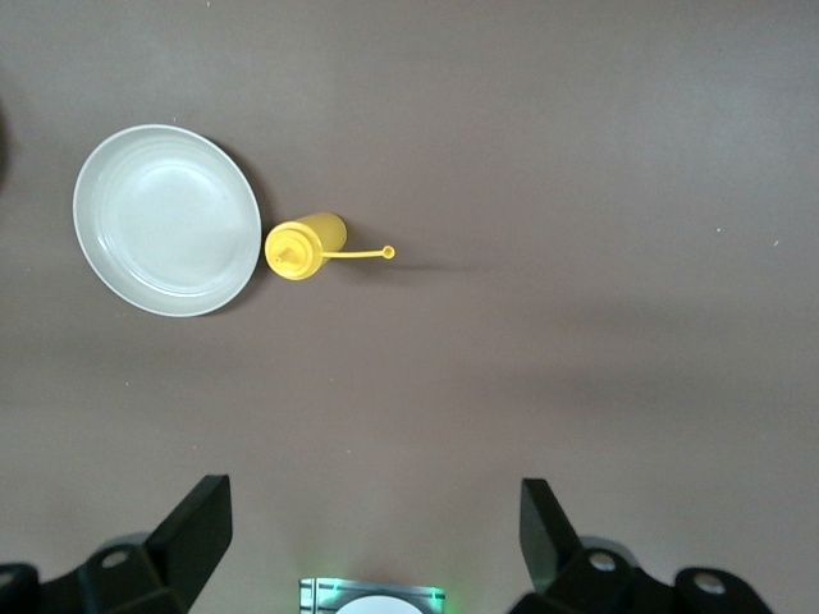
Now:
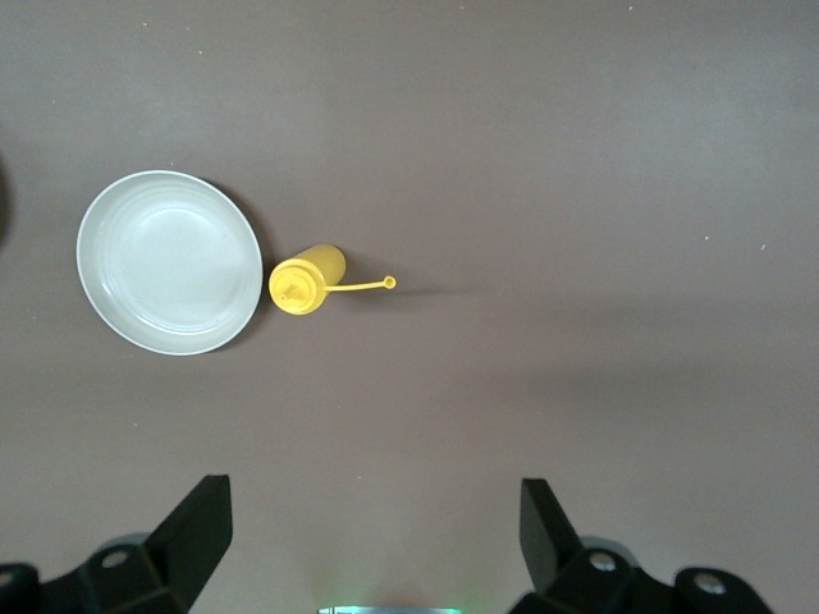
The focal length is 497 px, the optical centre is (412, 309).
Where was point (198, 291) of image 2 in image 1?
[196, 252]
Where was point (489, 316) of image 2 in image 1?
[490, 296]
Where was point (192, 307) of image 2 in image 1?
[188, 268]
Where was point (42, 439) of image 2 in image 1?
[33, 392]
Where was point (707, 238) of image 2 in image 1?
[718, 230]
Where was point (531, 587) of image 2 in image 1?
on the gripper
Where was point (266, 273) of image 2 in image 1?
[264, 235]
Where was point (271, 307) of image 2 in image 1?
[267, 271]
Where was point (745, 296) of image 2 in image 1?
[753, 292]
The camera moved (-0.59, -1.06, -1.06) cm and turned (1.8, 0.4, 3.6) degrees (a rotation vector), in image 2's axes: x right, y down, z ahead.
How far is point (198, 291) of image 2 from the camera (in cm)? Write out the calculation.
In image 1: (196, 252)
Lens distortion: small
Corrected for the turn = (196, 252) rotated by (-1.8, -0.4, -3.6) degrees = (190, 281)
Parallax in y = 281 - 291 = -10 px
Pixels from centre = 281 - 309 = -28 px
Depth = (focal length * move down - pixels from centre * move ahead) / parallax = (497 * (-1.06) - (-28) * (-1.06)) / (-10) = (-526.82 - 29.68) / (-10) = -556.5 / (-10) = 55.6 cm
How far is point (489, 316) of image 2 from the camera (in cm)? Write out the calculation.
In image 1: (490, 296)
Lens distortion: small
Corrected for the turn = (490, 296) rotated by (-1.8, -0.4, -3.6) degrees = (486, 307)
Parallax in y = 307 - 316 = -9 px, too small to triangulate
Depth by eye: about 55.8 cm
